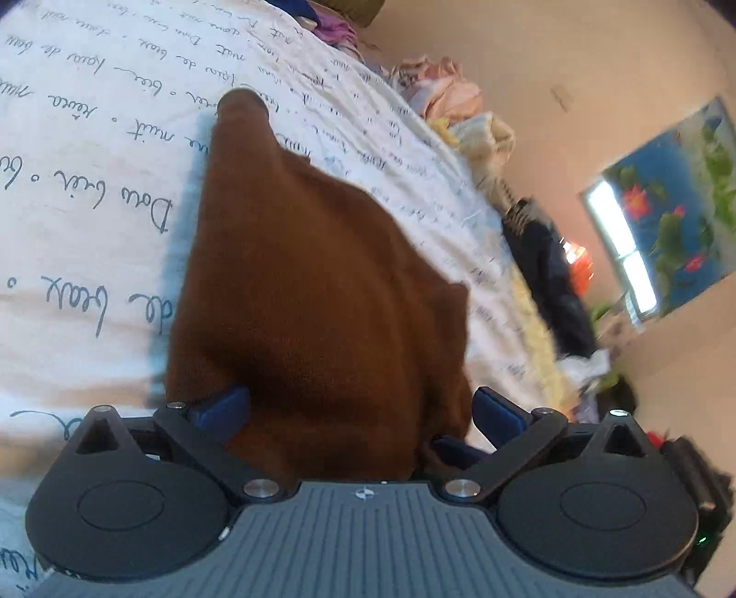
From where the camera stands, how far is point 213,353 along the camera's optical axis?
5.27 inches

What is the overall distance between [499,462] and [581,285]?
1.574m

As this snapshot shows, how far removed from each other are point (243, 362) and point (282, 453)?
4.5 cm

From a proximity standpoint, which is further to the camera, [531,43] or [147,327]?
[531,43]

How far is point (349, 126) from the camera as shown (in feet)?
1.383

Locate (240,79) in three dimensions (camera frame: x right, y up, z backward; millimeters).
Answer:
(-131, 247, -291)

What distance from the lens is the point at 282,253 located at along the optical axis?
0.174 metres

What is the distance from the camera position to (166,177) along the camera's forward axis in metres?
0.180

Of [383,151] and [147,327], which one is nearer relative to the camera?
[147,327]

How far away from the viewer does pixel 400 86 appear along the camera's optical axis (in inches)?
36.40

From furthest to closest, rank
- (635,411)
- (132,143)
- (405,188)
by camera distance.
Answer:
(635,411) → (405,188) → (132,143)

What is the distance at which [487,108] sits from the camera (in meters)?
1.736

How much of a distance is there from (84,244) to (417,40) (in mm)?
2287

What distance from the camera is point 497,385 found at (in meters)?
0.352

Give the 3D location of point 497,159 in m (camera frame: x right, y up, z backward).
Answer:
(0.372, 0.417, -0.840)

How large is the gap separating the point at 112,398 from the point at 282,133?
11.35 inches

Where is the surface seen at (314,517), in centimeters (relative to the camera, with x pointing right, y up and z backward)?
(-0.9, -3.7, -5.3)

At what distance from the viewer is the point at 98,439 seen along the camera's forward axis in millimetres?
72

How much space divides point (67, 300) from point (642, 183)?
8.608 feet

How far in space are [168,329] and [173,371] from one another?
0.032m

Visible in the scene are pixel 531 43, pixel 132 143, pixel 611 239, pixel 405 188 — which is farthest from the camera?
pixel 611 239

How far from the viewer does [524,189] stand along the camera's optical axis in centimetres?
191.9

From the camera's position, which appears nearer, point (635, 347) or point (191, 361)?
point (191, 361)
